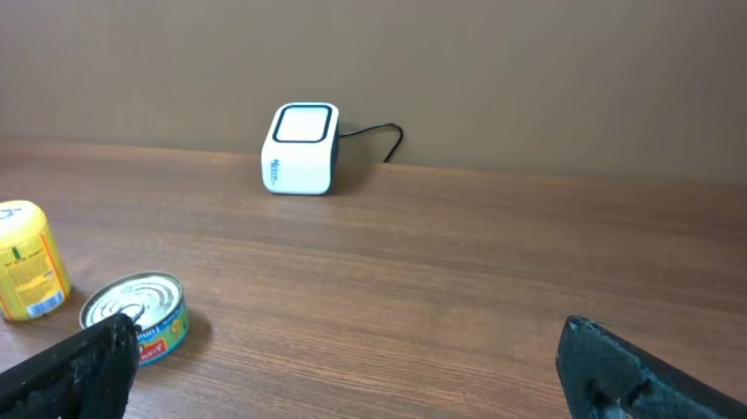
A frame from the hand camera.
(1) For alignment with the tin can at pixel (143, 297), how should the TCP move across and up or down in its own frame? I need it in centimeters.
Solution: 16.1 cm left, then 15.7 cm down
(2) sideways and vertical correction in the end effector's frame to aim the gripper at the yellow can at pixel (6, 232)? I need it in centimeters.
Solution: 26.7 cm left, then 10.9 cm down
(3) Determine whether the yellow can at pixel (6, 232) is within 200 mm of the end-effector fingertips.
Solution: No
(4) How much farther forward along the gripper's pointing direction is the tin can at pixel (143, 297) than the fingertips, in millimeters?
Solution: About 197 mm
